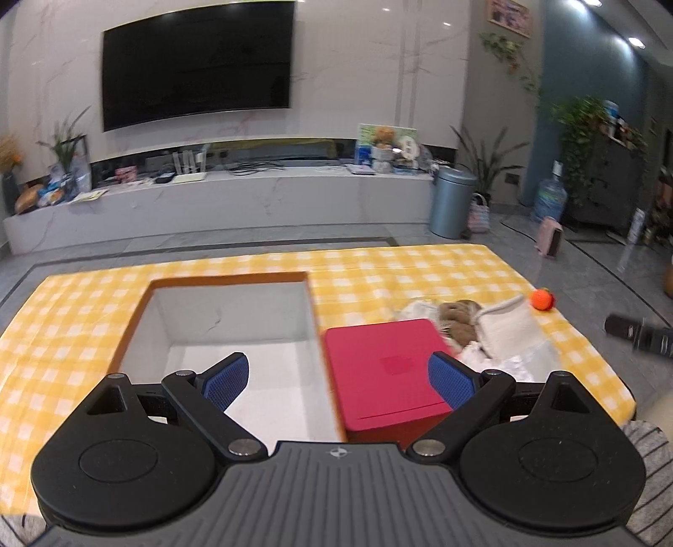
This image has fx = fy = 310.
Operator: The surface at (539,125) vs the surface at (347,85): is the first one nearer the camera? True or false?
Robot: false
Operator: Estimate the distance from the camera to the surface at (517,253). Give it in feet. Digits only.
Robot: 5.3
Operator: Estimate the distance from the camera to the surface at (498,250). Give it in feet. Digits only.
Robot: 5.3
